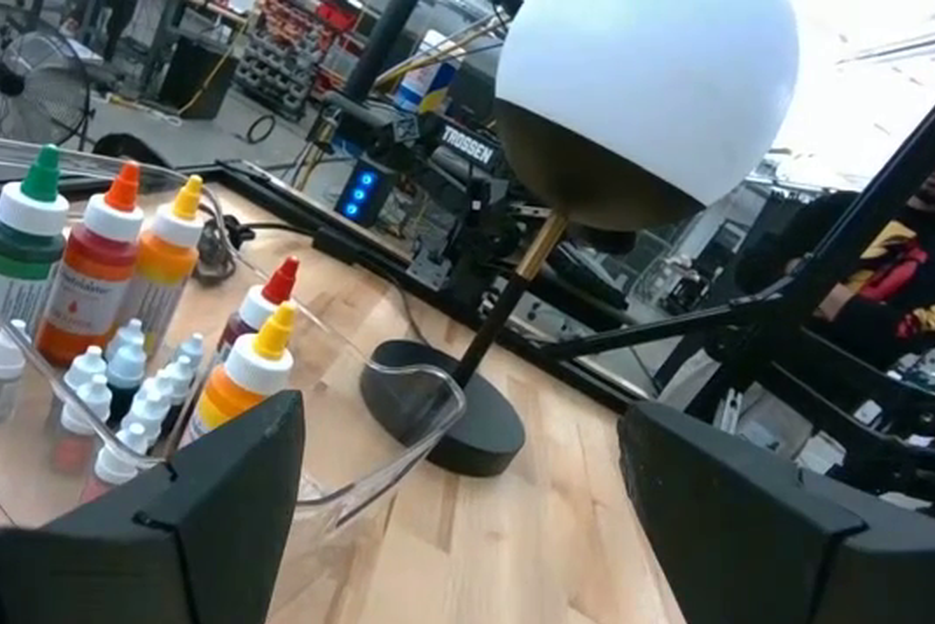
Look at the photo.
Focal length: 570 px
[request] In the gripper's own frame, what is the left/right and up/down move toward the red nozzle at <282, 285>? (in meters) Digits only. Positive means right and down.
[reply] -0.086, 0.034
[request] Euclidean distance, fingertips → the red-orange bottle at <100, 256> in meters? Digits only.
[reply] 0.294
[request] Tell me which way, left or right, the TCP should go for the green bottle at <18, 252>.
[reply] left
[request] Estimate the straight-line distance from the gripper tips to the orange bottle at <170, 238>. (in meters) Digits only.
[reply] 0.303
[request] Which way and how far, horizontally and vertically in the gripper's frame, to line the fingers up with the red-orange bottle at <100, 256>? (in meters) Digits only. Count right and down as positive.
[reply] -0.194, 0.021
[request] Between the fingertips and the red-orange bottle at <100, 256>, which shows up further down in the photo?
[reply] the fingertips
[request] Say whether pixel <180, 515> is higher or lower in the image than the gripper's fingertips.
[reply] lower
